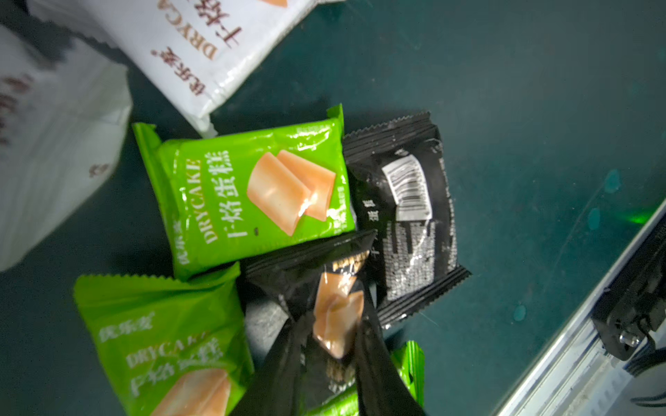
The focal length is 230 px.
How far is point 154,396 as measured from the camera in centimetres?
7.8

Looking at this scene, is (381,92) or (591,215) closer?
(381,92)

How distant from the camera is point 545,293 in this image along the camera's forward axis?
6.63 inches

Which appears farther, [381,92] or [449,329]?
[449,329]

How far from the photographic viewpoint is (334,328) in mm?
85

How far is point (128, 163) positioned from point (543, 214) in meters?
0.224

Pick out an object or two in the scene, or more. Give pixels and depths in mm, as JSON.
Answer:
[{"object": "black cookie packet", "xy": [339, 309], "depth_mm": 85}]

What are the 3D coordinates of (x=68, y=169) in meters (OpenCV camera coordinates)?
(-0.084, -0.010, 0.075)

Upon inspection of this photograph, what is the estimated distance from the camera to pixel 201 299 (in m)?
0.078

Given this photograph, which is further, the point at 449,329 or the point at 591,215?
the point at 591,215

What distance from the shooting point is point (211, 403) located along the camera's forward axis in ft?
0.270

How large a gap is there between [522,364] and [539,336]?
0.024 meters

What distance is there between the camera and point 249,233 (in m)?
0.083

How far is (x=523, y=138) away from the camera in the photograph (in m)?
0.137

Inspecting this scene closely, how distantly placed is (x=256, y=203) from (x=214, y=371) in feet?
0.191

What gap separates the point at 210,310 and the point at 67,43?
0.089 metres

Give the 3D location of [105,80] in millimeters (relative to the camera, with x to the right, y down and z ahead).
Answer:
(-72, -37, 74)

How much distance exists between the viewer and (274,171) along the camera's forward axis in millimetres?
82
